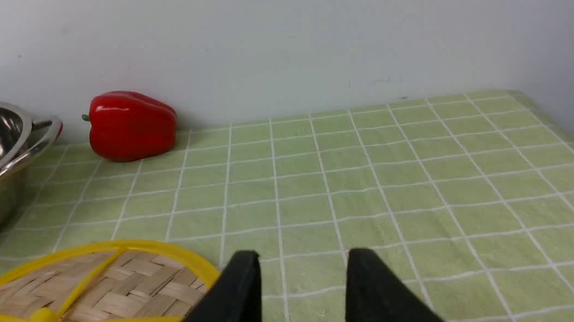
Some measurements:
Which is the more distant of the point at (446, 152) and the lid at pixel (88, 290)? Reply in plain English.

It would be the point at (446, 152).

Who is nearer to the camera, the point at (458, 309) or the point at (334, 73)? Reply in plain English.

The point at (458, 309).

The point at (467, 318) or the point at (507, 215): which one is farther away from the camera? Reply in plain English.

I think the point at (507, 215).

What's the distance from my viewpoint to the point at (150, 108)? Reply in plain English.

It's about 50.7 cm away.

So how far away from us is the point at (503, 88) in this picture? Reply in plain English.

Somewhere near 58.0 cm.

